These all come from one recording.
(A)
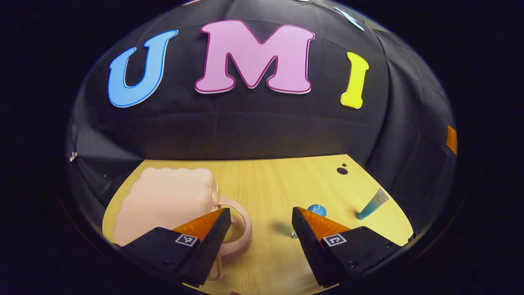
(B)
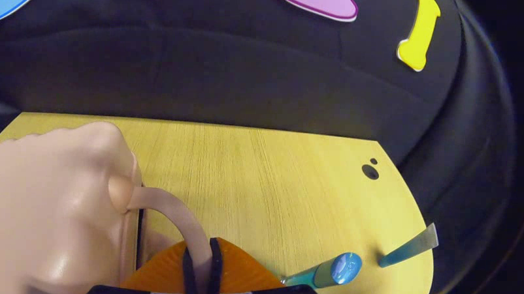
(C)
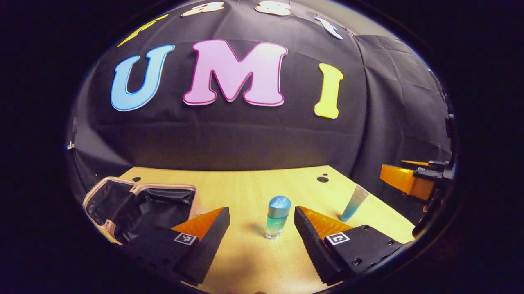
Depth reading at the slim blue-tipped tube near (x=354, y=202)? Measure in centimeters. 25.0 cm
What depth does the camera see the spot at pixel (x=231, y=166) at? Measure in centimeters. 52.5 cm
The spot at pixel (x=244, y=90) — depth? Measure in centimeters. 40.6 cm
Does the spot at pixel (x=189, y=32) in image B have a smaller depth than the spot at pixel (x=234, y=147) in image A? Yes
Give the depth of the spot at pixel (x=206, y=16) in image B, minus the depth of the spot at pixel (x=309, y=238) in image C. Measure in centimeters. 17.5 cm
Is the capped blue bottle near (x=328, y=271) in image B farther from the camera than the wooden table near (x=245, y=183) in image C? No
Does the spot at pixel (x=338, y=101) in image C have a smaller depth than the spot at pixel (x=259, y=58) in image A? No
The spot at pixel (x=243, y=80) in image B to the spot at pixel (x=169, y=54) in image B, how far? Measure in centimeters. 14.4 cm
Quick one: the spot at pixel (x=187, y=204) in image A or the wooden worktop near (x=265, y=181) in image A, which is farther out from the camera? The wooden worktop near (x=265, y=181) in image A
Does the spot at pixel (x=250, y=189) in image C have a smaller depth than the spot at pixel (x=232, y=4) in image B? No
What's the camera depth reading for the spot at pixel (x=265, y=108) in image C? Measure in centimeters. 44.7 cm
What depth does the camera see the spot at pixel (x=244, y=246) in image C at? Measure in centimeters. 21.2 cm
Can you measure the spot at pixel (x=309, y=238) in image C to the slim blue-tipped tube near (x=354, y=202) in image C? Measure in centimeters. 27.1 cm
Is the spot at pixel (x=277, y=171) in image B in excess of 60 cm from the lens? No
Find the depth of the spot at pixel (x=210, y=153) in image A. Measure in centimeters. 50.7 cm
